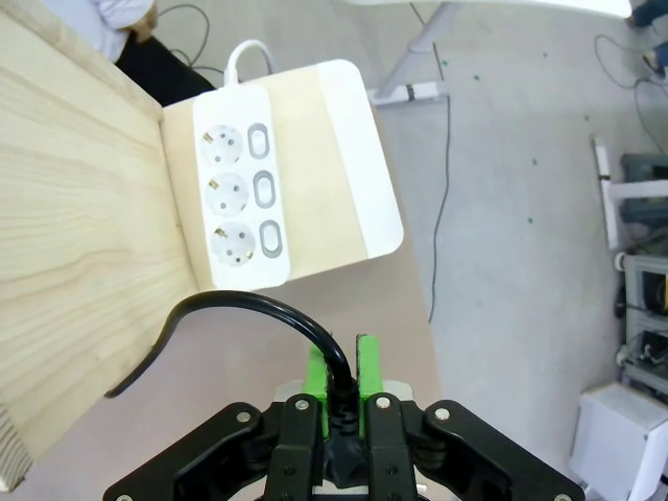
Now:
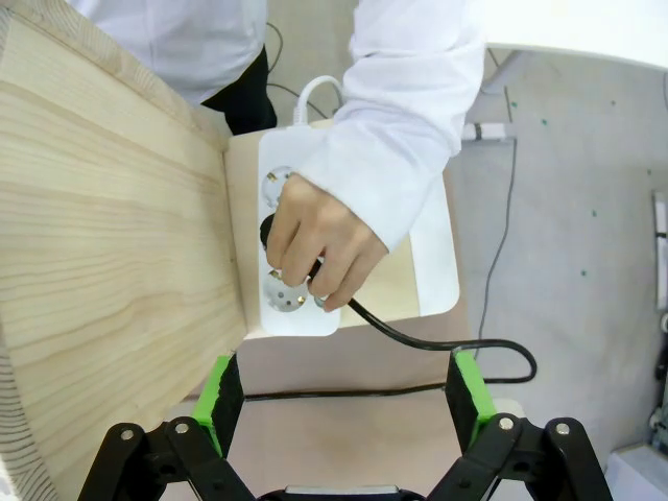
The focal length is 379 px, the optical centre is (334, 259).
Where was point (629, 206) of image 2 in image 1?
[569, 152]
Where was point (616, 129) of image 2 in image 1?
[549, 80]
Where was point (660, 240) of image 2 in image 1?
[604, 182]
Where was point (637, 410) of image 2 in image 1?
[601, 349]
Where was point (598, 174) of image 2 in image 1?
[535, 124]
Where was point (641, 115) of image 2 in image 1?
[574, 65]
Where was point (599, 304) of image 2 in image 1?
[549, 249]
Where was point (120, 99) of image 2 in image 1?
[61, 67]
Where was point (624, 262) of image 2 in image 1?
[569, 206]
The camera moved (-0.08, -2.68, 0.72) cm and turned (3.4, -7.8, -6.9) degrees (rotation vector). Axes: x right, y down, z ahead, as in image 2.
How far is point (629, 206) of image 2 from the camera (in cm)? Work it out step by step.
Match in image 1: (569, 152)
Lens distortion: too large to triangulate
Estimated depth ≈ 125.3 cm
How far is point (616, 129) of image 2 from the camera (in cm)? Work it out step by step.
Match in image 1: (549, 80)
Lens distortion: too large to triangulate
Estimated depth ≈ 124.9 cm
